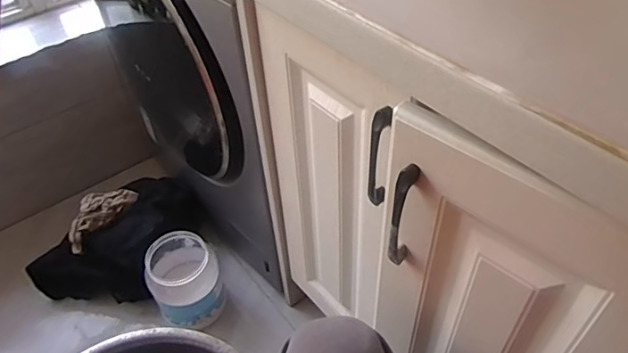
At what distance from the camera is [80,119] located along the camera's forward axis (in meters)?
1.204

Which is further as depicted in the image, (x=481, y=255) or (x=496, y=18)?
(x=481, y=255)

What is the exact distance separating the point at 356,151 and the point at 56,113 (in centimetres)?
88.8

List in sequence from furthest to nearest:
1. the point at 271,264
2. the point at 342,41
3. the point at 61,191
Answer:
the point at 61,191
the point at 271,264
the point at 342,41

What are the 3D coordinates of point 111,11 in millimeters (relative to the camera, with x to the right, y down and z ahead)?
(-409, -335, 1005)

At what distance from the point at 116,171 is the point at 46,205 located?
0.186m

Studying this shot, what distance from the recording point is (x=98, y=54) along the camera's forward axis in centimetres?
113.3

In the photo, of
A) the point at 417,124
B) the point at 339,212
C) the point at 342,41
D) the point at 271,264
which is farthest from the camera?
the point at 271,264

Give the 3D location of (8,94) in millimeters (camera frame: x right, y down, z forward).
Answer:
(-661, -179, 1074)

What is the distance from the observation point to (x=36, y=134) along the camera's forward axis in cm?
116.4

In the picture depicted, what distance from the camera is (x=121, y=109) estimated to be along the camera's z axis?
1.242m

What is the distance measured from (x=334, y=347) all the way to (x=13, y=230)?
1043mm

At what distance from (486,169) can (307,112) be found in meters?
0.292

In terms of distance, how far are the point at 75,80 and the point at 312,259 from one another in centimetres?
71.9

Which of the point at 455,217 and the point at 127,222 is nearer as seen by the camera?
the point at 455,217

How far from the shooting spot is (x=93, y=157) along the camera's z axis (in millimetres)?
1272

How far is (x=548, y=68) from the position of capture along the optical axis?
1.007 feet

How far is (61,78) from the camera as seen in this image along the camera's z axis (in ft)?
3.682

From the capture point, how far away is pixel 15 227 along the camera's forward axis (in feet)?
3.997

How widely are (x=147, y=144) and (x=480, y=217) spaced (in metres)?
1.082

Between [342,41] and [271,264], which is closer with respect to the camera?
[342,41]

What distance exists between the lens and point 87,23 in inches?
45.15

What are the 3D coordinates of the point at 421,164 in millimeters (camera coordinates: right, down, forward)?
(91, -10, 421)
